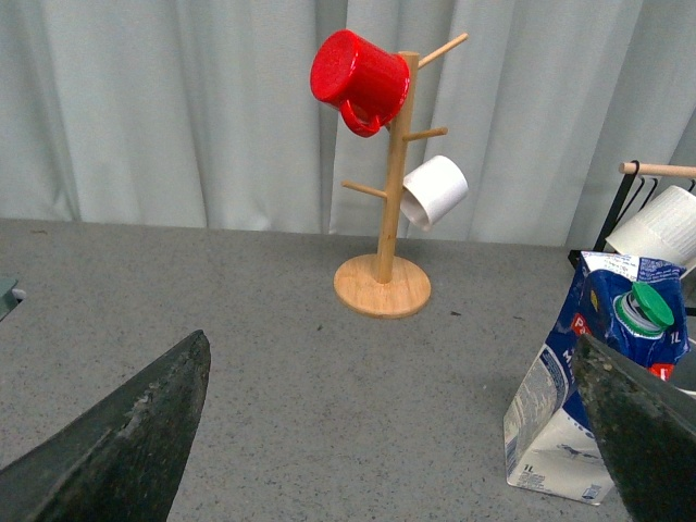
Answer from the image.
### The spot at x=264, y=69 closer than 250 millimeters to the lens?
nope

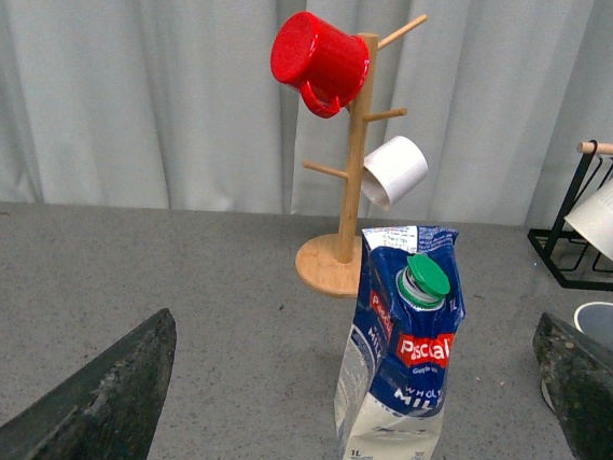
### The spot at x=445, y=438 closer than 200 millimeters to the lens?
nope

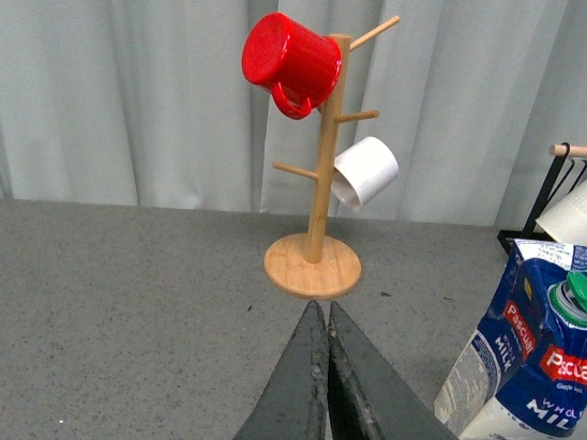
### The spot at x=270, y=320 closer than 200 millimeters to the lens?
nope

